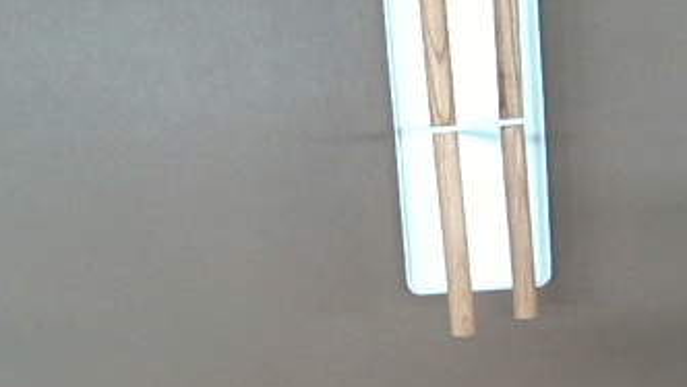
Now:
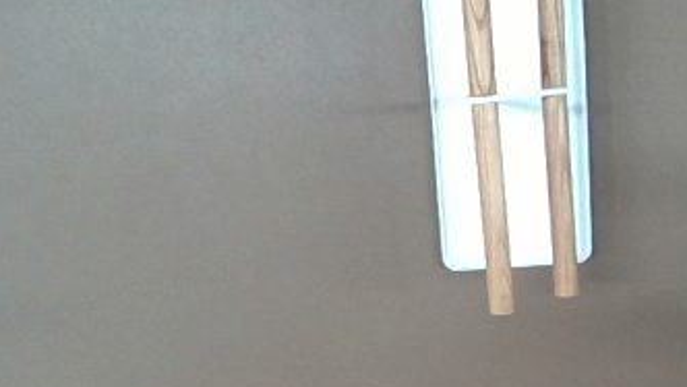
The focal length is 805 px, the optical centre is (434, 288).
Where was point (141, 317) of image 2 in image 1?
[109, 343]
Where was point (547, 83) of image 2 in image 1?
[505, 114]
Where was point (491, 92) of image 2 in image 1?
[451, 122]
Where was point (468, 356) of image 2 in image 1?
[433, 379]
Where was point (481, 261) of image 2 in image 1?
[443, 285]
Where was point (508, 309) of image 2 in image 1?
[469, 331]
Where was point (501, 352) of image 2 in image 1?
[465, 374]
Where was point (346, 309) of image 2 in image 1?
[313, 333]
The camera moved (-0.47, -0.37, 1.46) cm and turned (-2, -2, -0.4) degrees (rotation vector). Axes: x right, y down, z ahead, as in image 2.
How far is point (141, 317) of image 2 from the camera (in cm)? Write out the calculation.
In image 1: (109, 343)
Lens distortion: small
With the camera's turn undone = (109, 343) rotated by (2, 2, 0.4) degrees = (141, 312)
Disparity in y = 312 - 317 = -5 px, too small to triangulate
Depth ≈ 60.7 cm
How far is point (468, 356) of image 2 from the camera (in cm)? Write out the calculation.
In image 1: (433, 379)
Lens distortion: small
With the camera's turn undone = (433, 379) rotated by (2, 2, 0.4) degrees = (461, 351)
Disparity in x = 461 - 468 = -7 px, too small to triangulate
Depth ≈ 59.6 cm
